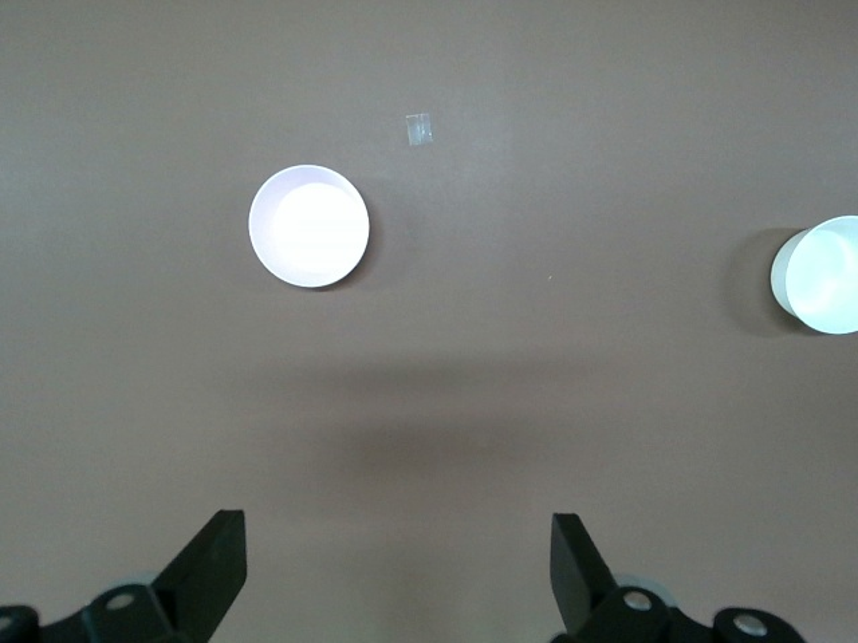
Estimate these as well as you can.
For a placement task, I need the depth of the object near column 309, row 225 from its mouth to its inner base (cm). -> roughly 2.3 centimetres
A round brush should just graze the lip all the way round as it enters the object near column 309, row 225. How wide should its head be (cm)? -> roughly 11.4 centimetres
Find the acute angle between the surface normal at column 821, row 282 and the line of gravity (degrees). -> roughly 8 degrees
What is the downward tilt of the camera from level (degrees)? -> roughly 81 degrees
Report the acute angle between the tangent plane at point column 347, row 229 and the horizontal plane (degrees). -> roughly 5 degrees
